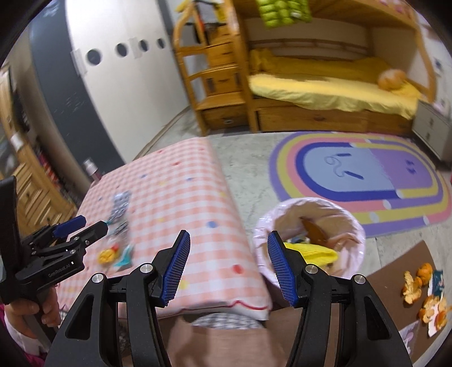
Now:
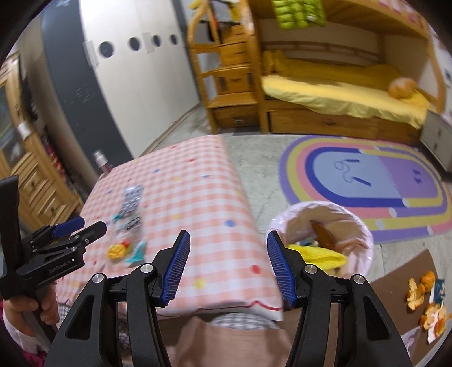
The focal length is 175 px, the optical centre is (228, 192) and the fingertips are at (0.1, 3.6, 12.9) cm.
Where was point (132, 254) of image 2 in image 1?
[120, 258]
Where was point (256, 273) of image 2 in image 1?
[238, 273]
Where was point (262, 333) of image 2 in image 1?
[242, 333]
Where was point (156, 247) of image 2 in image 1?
[143, 251]
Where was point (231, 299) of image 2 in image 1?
[213, 299]
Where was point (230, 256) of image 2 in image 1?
[211, 257]
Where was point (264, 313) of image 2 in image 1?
[247, 313]
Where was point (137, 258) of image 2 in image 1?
[125, 262]
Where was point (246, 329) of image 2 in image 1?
[226, 329]
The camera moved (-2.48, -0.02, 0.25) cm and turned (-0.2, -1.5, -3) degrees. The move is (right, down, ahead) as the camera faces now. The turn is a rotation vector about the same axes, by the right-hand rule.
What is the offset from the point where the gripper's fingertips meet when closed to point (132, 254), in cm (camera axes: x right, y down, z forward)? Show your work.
In image 1: (120, 258)
Lens distortion: too large to triangulate
Depth ≈ 25.3 cm
Right of the camera ≈ -16.5 cm
Down from the camera ≈ 10.7 cm
Offset = (right, down, depth) - fingertips = (-16.5, 10.7, 25.3) - (0.1, 3.6, 12.9) = (-16.6, 7.1, 12.4) cm
Between the fingers? no
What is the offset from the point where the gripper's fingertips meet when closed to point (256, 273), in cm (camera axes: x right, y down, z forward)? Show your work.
In image 1: (238, 273)
Lens distortion: too large to triangulate
Depth ≈ 21.6 cm
Right of the camera ≈ 3.8 cm
Down from the camera ≈ 11.1 cm
Offset = (right, down, depth) - fingertips = (3.8, 11.1, 21.6) - (0.1, 3.6, 12.9) = (3.7, 7.5, 8.7) cm
Between the fingers? no
